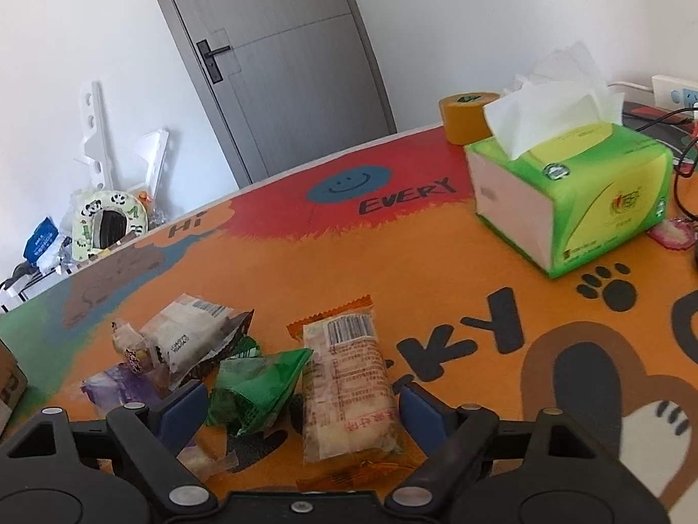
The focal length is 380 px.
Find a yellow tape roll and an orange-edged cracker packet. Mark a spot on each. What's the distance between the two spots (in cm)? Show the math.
Yellow tape roll: at (467, 113), depth ≈ 36.3 cm
Orange-edged cracker packet: at (350, 383), depth ≈ 15.5 cm
Difference in the image plane ≈ 29.2 cm
Depth difference = 36.3 - 15.5 = 20.8 cm
Total distance = sqrt(difference in the image plane^2 + depth difference^2) = sqrt(29.2^2 + 20.8^2) = 35.9 cm
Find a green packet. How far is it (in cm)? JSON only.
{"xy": [261, 390], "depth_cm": 16.2}
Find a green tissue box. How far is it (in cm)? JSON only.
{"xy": [571, 199], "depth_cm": 15.4}
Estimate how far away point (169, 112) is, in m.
1.594
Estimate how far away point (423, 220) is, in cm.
28.6
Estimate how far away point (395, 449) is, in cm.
13.1
